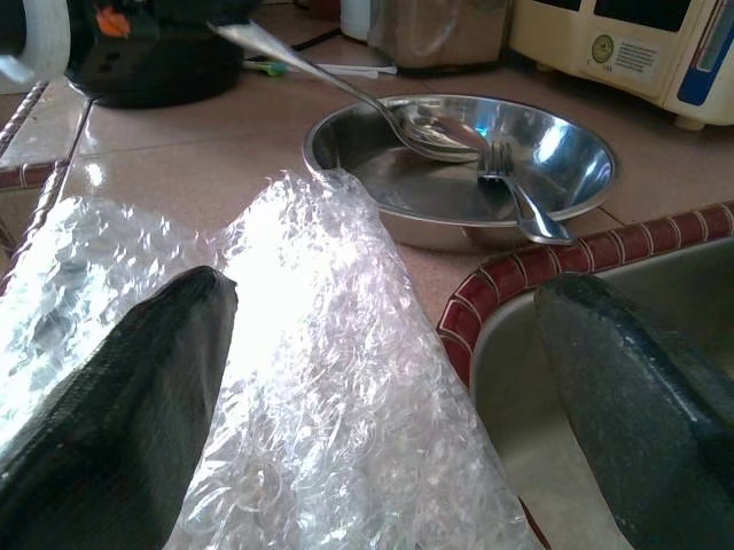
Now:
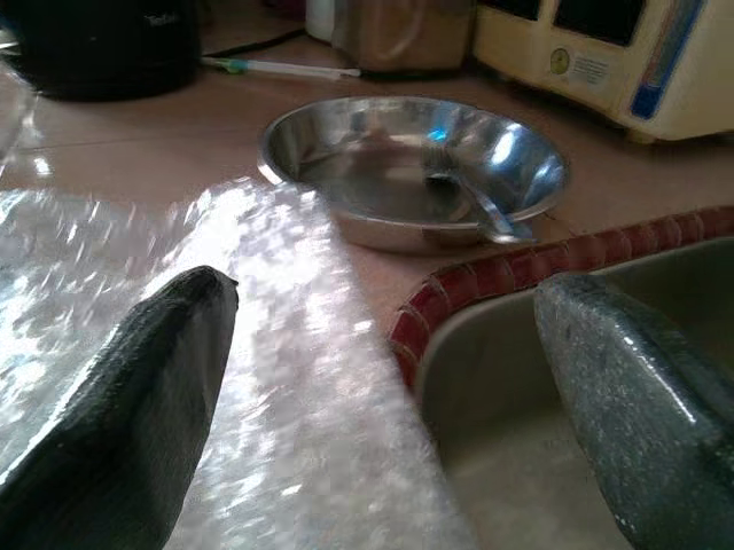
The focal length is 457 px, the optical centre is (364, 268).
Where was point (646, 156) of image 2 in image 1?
[695, 143]
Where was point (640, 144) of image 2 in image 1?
[689, 130]
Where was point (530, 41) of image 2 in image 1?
[570, 31]
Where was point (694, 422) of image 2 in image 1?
on the gripper
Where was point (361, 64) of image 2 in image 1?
[398, 62]
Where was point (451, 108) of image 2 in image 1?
[491, 104]
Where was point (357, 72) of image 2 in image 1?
[394, 70]
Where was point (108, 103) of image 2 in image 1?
[157, 110]
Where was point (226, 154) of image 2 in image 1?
[272, 154]
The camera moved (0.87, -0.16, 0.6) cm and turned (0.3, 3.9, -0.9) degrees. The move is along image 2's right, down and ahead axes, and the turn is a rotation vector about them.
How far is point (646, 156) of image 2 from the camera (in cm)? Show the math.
Same point in image 1: (695, 143)
Lens distortion: small
With the camera's turn undone = (695, 143) rotated by (-0.3, -3.9, 0.9) degrees = (651, 156)
Parallax in x = 651 - 646 = 5 px, too small to triangulate
Depth: about 32.5 cm
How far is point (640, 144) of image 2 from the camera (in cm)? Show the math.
Same point in image 1: (689, 130)
Lens distortion: small
With the camera's turn undone = (689, 130) rotated by (-0.3, -3.9, 0.9) degrees = (646, 143)
Parallax in x = 646 - 640 = 6 px, too small to triangulate
Depth: about 34.0 cm
